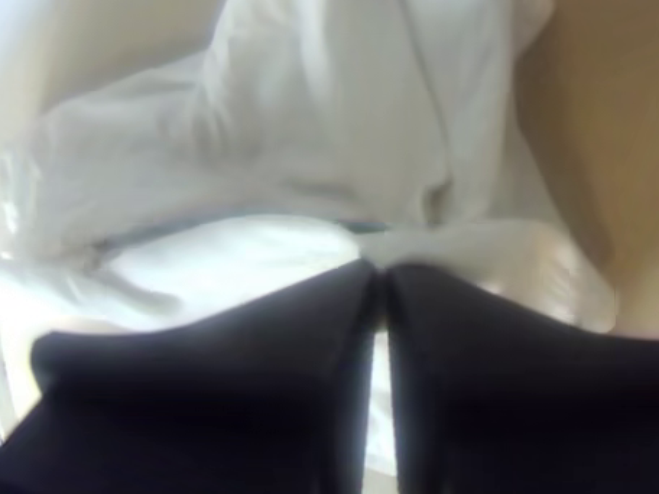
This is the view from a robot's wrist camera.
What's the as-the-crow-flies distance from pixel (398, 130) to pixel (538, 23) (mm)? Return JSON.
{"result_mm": 87}
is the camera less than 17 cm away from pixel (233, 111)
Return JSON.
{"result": false}
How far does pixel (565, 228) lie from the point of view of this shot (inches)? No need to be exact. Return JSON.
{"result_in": 8}
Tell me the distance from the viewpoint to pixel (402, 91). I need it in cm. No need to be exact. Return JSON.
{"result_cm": 23}
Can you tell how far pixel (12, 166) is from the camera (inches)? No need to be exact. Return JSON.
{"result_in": 20}
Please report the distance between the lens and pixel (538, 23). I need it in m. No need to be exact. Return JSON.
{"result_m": 0.20}
